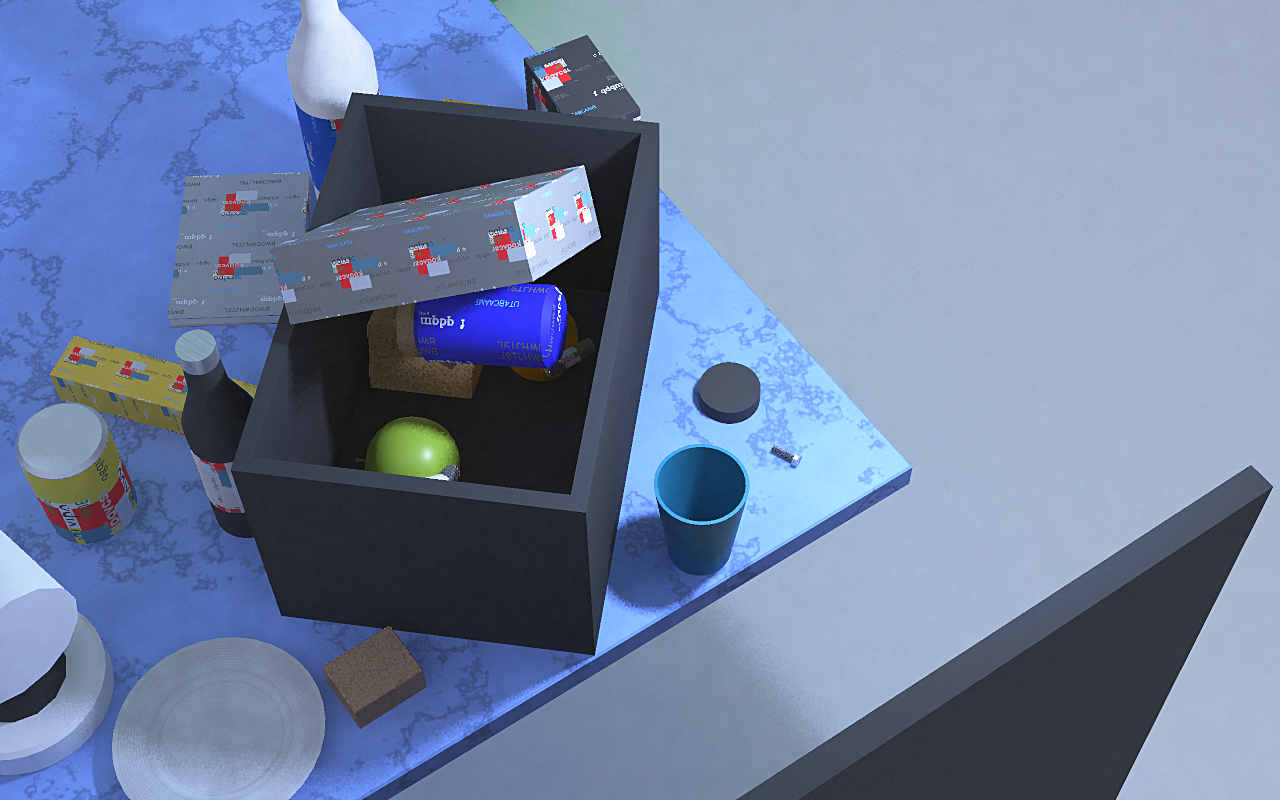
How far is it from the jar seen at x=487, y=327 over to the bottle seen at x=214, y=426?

roughly 0.23 m

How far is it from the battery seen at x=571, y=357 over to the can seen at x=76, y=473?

roughly 0.42 m

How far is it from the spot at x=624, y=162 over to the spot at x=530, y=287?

roughly 0.17 m

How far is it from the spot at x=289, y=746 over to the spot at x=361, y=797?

roughly 0.07 m

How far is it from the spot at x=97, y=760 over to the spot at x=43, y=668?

roughly 0.11 m

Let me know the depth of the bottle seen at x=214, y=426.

roughly 1.44 m

